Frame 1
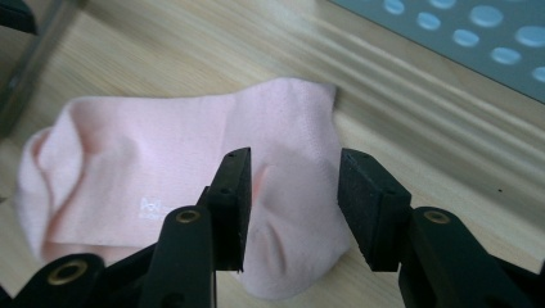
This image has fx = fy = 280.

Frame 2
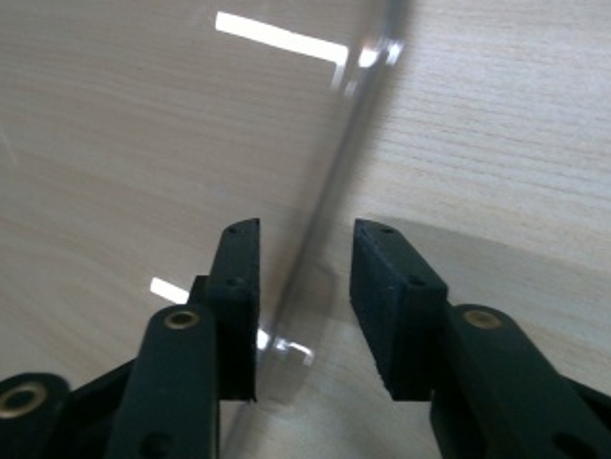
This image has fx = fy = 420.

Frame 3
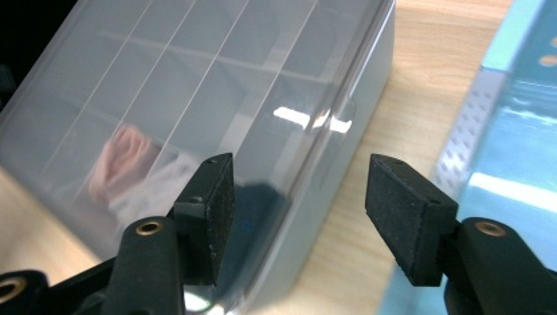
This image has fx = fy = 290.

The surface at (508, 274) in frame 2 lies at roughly 4in from the camera.
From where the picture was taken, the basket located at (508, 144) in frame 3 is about 7in away.
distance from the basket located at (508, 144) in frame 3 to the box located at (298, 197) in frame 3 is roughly 6in
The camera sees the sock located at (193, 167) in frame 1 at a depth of 6in.
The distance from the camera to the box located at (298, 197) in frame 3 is 6in.
